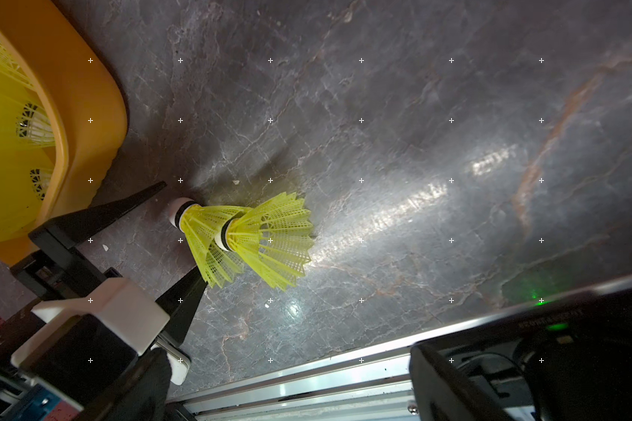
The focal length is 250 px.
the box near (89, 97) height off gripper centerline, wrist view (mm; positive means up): +81
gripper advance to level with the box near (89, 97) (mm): 129
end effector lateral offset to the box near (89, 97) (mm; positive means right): -141
